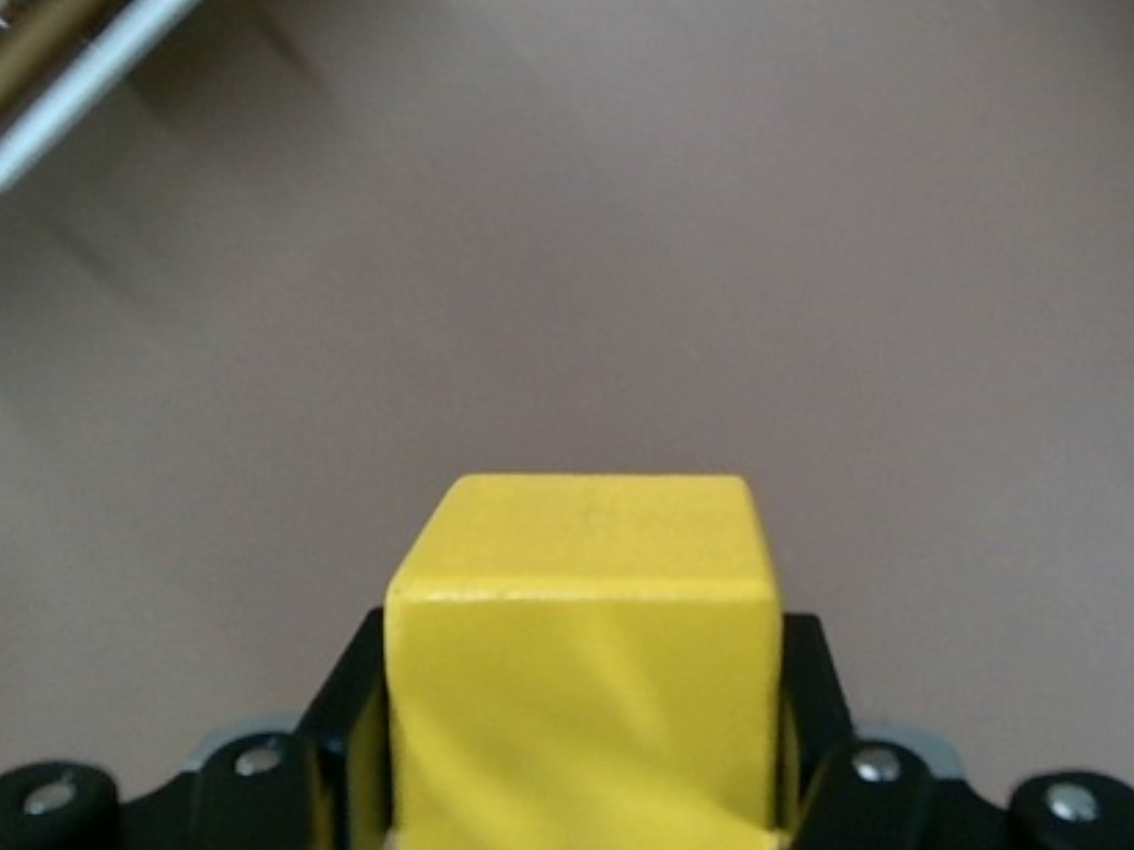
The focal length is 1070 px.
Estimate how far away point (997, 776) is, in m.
0.625
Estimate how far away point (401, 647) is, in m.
0.135
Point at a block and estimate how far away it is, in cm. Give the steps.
Location: (583, 630)
Edges: (393, 707), (776, 707)
Size in pixels = 776 − 393 = 383 px
Physical size ≈ 4.9 cm
Depth = focal length × physical size ÷ size in pixels = 1070 × 4.9 ÷ 383 = 13.7 cm
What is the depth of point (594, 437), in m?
0.614
